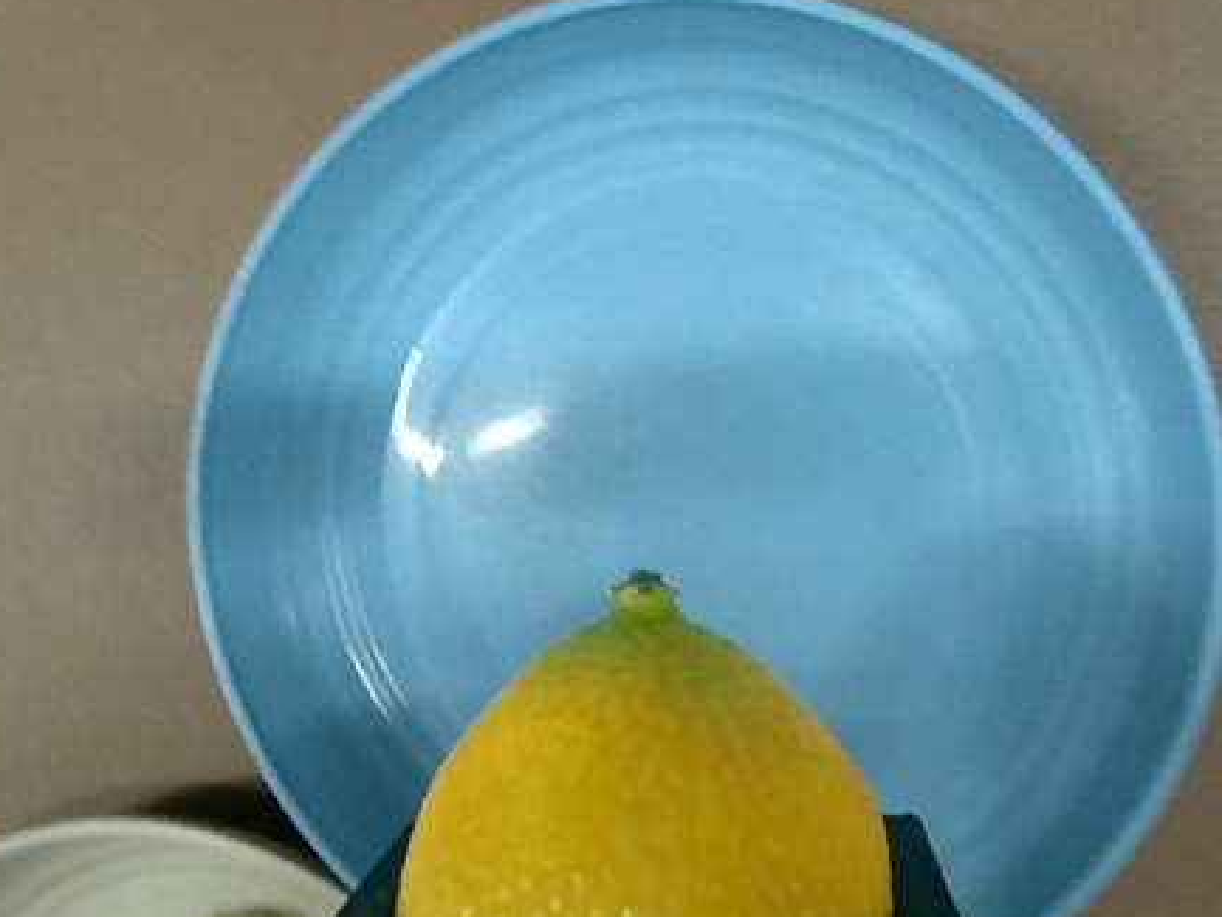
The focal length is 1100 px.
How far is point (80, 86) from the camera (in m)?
0.248
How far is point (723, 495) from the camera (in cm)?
21.9
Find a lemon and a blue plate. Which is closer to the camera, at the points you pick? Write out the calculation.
Lemon: at (644, 898), depth ≈ 10.8 cm
Blue plate: at (701, 283), depth ≈ 21.4 cm
Compare the depths: 10.8 < 21.4
Closer to the camera: lemon
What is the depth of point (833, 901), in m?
0.116
